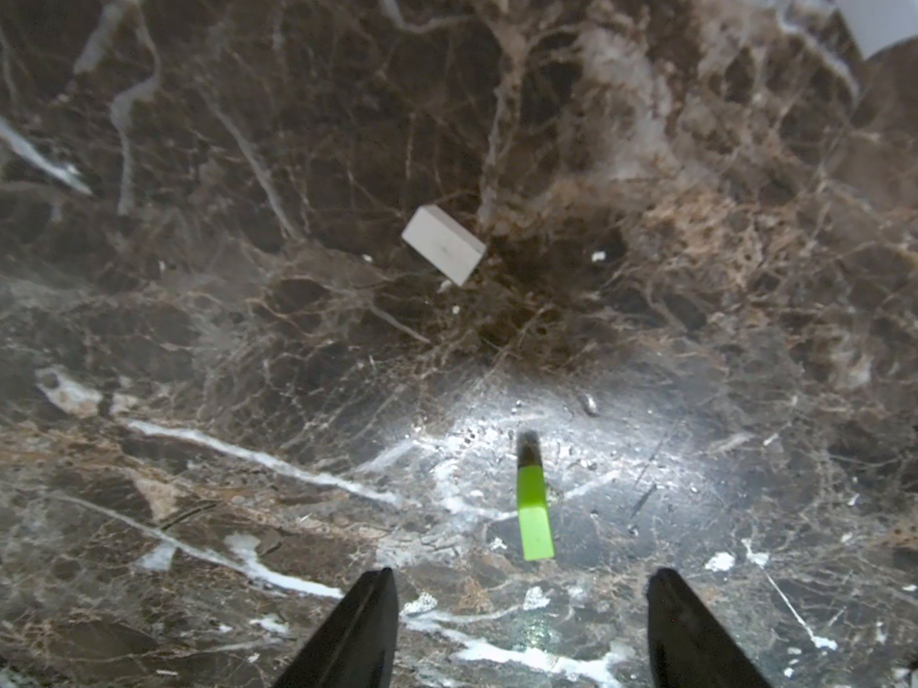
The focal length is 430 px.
Operator: The pale block near column 892, row 7 within 30 centimeters of the fingers' ends?
Robot: yes
